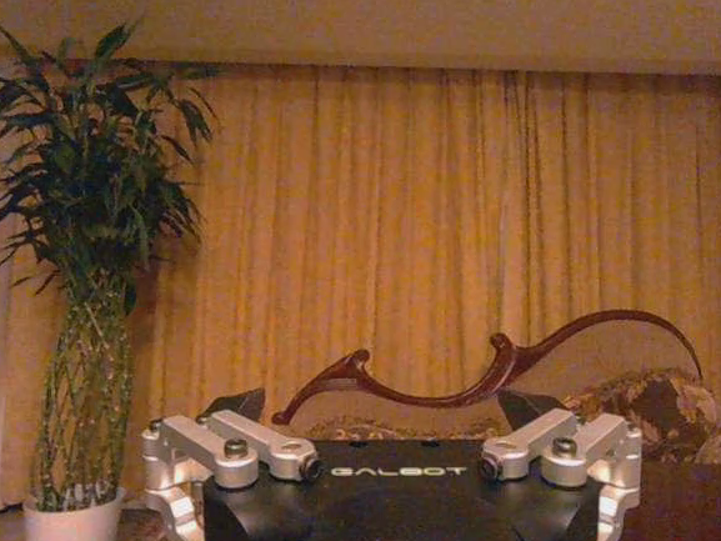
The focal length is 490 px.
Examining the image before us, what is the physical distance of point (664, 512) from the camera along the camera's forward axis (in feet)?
1.874

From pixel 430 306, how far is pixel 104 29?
1990 millimetres

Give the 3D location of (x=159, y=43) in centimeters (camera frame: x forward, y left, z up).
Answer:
(235.7, 96.2, 108.8)

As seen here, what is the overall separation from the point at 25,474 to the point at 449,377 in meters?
2.137

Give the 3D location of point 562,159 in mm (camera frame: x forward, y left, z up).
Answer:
(2590, -1062, 584)

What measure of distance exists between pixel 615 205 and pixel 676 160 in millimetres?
416

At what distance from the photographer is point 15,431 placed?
94.42 inches

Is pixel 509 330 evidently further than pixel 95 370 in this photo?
Yes

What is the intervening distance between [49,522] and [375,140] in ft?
7.017

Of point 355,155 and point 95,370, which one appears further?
point 355,155

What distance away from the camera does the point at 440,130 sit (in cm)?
259.6

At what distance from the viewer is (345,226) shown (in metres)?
2.535

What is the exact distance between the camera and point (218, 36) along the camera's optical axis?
2.289m

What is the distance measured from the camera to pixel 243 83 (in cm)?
260.9

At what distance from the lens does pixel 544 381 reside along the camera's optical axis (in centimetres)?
190.4

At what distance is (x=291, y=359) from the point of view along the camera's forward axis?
8.168 feet

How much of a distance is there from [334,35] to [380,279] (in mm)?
1165

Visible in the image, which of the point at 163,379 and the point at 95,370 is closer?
the point at 95,370

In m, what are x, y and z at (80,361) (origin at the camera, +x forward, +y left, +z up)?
(1.795, 1.037, -0.338)

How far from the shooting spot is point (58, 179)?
1.705 m

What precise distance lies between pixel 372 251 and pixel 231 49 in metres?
1.205
